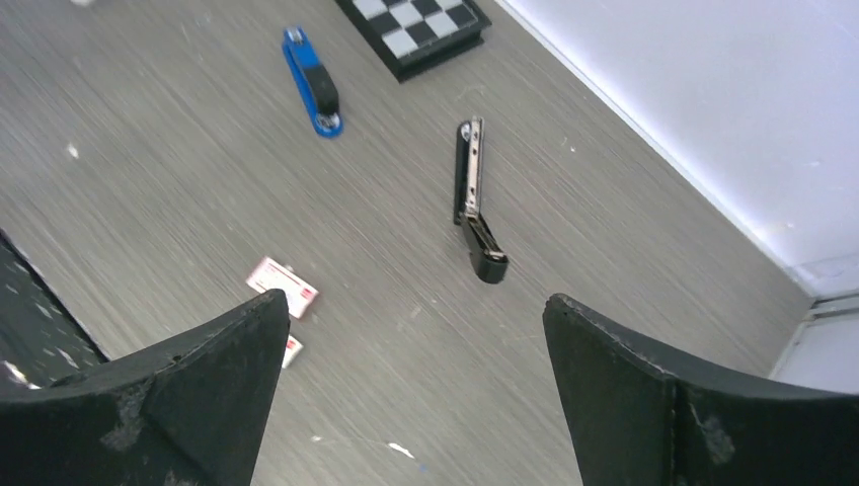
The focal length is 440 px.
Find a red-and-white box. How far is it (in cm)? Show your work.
Location: (269, 277)
Edge pixels: (256, 268), (308, 305)
Apparent size = √((308 - 256)² + (305 - 268)²) = 64 px
Real size ≈ 7.0 cm
Depth = focal length · real size / apparent size = 440 · 7.0 / 64 = 48.1 cm
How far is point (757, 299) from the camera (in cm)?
60.4
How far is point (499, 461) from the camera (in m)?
0.475
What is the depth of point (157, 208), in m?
0.491
